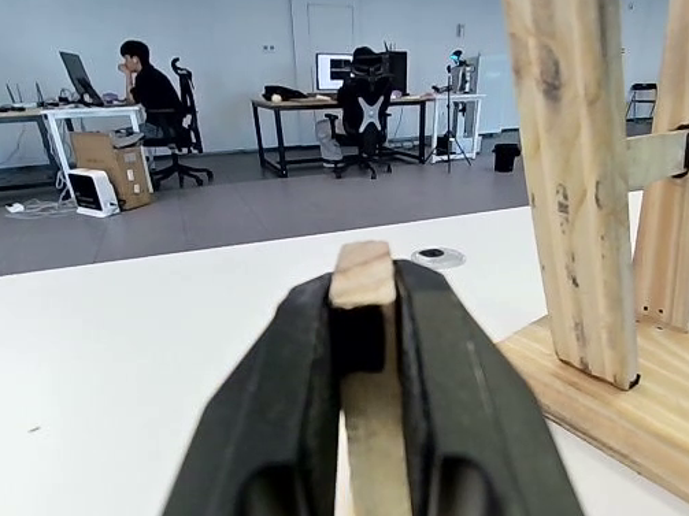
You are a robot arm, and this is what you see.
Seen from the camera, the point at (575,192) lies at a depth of 0.165 meters.
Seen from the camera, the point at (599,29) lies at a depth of 0.139 meters.
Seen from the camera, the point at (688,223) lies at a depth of 0.236 meters.
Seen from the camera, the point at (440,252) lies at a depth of 0.437 meters.
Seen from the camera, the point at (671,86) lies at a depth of 0.228 meters.
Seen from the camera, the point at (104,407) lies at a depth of 0.235 meters.
